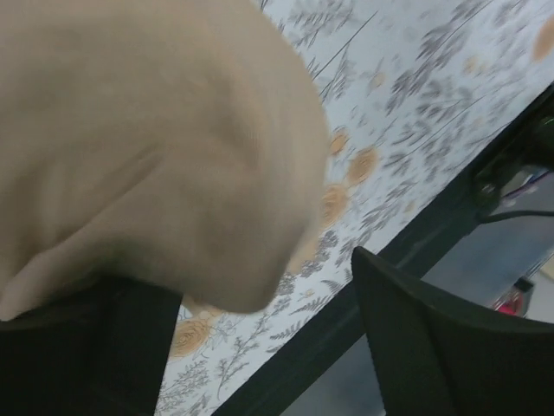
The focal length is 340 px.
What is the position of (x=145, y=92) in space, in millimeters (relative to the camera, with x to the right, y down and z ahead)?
(-42, -40, 114)

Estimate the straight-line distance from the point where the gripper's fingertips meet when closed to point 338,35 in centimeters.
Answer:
13.1

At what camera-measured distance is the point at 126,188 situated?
0.11 metres

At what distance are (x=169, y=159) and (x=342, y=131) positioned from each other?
0.486 ft

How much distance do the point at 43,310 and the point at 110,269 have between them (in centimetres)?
3.0

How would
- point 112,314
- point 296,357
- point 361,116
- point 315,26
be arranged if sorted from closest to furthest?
point 112,314
point 315,26
point 361,116
point 296,357

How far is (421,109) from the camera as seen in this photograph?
0.860 ft

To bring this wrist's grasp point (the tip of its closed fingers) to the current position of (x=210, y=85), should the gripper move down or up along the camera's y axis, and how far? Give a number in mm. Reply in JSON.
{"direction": "up", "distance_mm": 62}

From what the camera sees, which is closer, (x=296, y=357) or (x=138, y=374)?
(x=138, y=374)

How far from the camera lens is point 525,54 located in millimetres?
297

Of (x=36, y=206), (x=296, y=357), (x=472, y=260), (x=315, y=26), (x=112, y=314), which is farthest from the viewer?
(x=472, y=260)

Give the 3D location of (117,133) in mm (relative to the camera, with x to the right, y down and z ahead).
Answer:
(-51, -26, 113)

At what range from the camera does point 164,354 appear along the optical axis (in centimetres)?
12.1

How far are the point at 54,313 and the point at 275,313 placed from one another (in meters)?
0.24

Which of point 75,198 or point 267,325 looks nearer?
point 75,198

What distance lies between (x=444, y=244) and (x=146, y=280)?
399 mm

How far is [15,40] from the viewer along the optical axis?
10.3cm

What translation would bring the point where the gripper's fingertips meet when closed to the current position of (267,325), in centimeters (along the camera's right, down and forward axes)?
(-0.1, 8.5, 15.6)

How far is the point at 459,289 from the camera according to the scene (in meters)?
0.54

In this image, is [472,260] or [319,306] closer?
[319,306]

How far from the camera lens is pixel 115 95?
0.11m

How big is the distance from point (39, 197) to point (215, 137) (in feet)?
0.20

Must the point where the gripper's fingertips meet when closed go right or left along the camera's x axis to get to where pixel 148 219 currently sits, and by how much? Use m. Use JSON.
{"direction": "left", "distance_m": 0.037}

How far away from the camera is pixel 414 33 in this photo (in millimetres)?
219

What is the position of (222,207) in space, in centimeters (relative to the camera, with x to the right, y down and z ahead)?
(-1.6, -0.1, 11.3)

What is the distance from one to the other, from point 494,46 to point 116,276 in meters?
0.32

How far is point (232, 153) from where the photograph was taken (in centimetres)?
11.8
